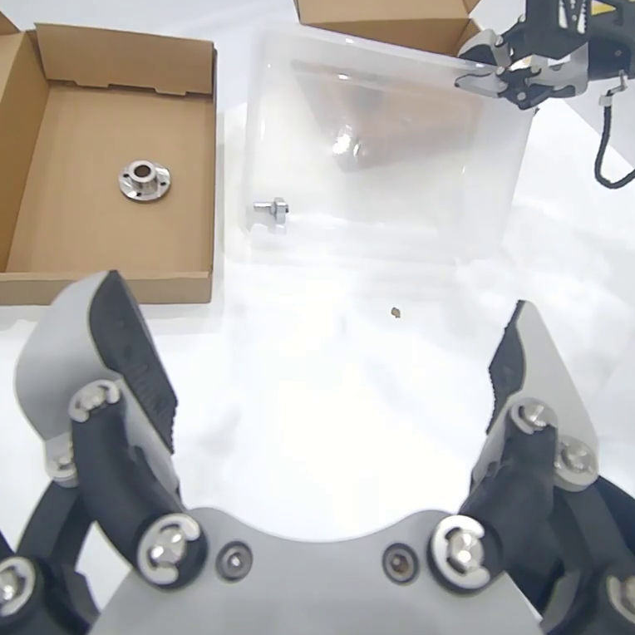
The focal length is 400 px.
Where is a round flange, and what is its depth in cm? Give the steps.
Position in the image: (145, 181)
Endpoints: (119, 180), (169, 180)
Apparent size = 169 − 119 = 50 px
Actual size ≈ 5.7 cm
Depth = focal length × actual size / apparent size = 400 × 5.7 / 50 = 45.6 cm
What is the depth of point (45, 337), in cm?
9.0
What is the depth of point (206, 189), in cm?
48.1
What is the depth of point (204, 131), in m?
0.515
